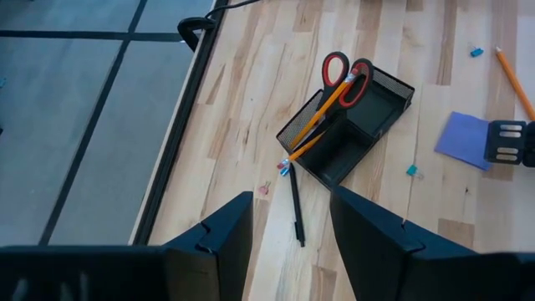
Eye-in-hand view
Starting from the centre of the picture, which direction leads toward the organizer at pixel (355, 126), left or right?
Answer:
Right
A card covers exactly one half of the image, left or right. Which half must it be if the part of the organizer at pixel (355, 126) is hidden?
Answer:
Right
